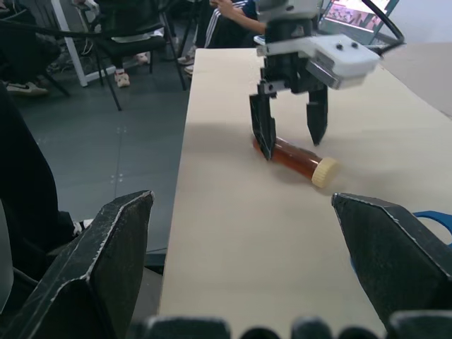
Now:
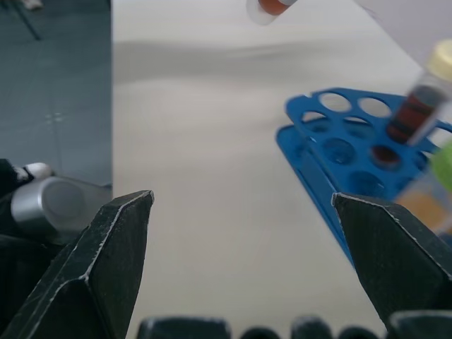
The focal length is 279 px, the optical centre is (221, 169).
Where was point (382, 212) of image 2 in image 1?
on the gripper
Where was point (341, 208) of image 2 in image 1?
on the gripper
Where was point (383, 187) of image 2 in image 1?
out of view
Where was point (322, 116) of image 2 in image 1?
hidden
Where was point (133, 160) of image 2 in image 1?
[184, 251]
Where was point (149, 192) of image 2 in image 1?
on the gripper
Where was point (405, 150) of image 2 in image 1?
out of view
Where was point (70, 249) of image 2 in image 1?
on the gripper
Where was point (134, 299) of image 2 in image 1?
on the gripper
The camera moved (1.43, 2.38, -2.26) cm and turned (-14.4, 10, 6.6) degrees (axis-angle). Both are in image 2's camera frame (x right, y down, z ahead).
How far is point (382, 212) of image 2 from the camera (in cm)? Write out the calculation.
Match in image 1: it moves with the camera, so can't triangulate
Depth by eye: about 7.4 cm
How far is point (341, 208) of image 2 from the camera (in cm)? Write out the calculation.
Match in image 1: it moves with the camera, so can't triangulate
Depth by eye: about 9.6 cm
